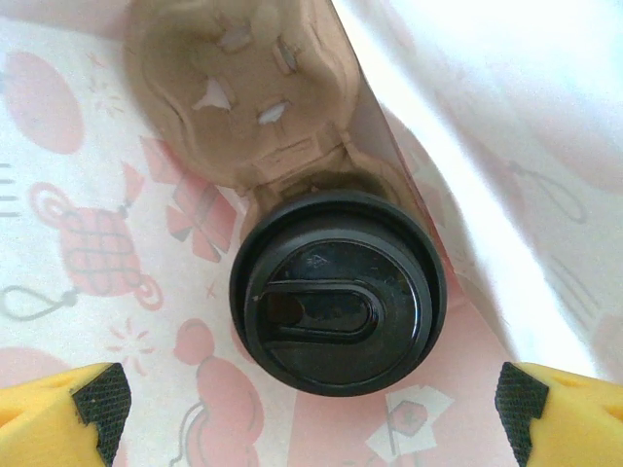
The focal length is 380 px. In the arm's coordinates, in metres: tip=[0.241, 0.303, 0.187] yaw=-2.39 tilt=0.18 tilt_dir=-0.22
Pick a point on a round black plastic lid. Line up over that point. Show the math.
Round black plastic lid: pixel (337, 292)
Going straight down, the gripper lands at: (326, 294)
Error right in the image: about 0.004 m
Error up in the image: about 0.001 m
Image right, in the arm's axes = (cos(yaw), sin(yaw)) = (cos(-2.39), sin(-2.39)) = (-0.731, -0.683)
Image up, in the arm's axes = (-sin(yaw), cos(yaw)) = (0.683, -0.731)
Move = error right * image right + error up * image up = 0.004 * (-0.731, -0.683) + 0.001 * (0.683, -0.731) = (-0.002, -0.003) m
Target = tip + move = (0.241, 0.303) + (-0.002, -0.003) = (0.239, 0.300) m
Length of the move = sqrt((-0.002)^2 + (-0.003)^2) = 0.004 m
Already lined up (within 0.02 m)? 0.004 < 0.02, so yes
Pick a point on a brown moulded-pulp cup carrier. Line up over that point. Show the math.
Brown moulded-pulp cup carrier: pixel (238, 89)
Going straight down, the gripper lands at: (326, 294)
Error right in the image: about -0.056 m
Error up in the image: about 0.078 m
Image right, in the arm's axes = (cos(yaw), sin(yaw)) = (cos(-2.39), sin(-2.39)) = (-0.731, -0.683)
Image up, in the arm's axes = (-sin(yaw), cos(yaw)) = (0.683, -0.731)
Move = error right * image right + error up * image up = -0.056 * (-0.731, -0.683) + 0.078 * (0.683, -0.731) = (0.094, -0.019) m
Target = tip + move = (0.241, 0.303) + (0.094, -0.019) = (0.335, 0.284) m
Length of the move = sqrt(0.094^2 + (-0.019)^2) = 0.096 m
Already lined up (within 0.02 m)? 0.096 >= 0.02, so no
